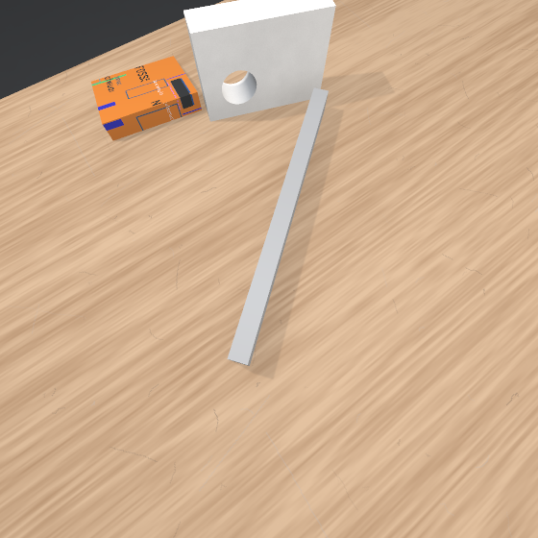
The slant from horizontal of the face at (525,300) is 0 deg.
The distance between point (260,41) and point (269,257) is 17.5 centimetres.
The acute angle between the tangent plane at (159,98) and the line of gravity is 77 deg.
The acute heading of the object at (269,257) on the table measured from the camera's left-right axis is 74 deg.
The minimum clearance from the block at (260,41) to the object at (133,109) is 0.5 centimetres.
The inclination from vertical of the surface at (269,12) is 90 deg.
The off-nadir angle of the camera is 20 deg.
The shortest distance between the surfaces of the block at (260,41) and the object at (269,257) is 1.1 centimetres.
